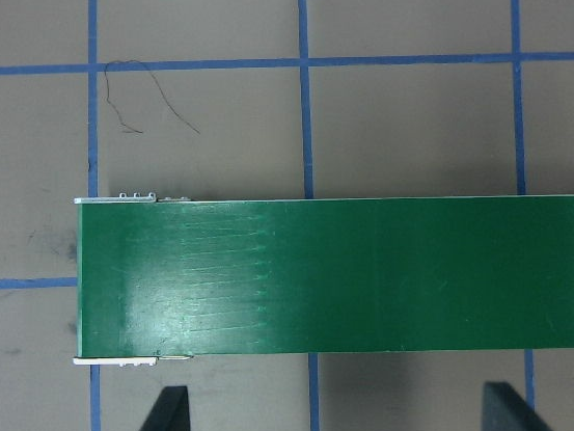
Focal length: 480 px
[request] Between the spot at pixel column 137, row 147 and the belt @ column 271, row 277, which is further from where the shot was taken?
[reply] The spot at pixel column 137, row 147, it's more distant.
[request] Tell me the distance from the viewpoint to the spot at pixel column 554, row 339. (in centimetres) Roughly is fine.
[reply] The camera is 46 centimetres from the spot at pixel column 554, row 339.
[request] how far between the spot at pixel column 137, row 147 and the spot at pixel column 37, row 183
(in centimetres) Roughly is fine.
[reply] Best guess: 12 centimetres.
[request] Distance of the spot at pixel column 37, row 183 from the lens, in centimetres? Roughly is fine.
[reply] 55 centimetres.
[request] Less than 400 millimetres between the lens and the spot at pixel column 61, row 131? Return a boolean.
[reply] false
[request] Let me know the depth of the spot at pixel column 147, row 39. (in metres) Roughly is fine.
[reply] 0.55 metres or so.
